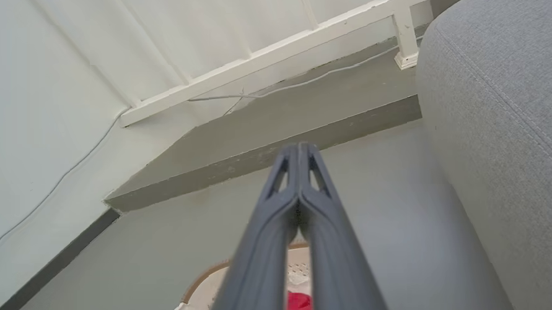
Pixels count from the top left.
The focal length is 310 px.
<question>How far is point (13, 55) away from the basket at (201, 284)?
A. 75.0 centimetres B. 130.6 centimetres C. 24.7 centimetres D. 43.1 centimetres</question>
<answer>A</answer>
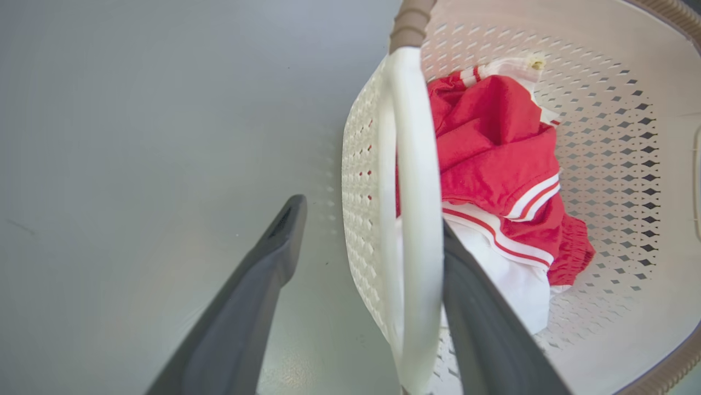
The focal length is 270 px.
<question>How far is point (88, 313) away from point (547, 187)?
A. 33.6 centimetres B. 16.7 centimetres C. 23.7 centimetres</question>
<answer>A</answer>
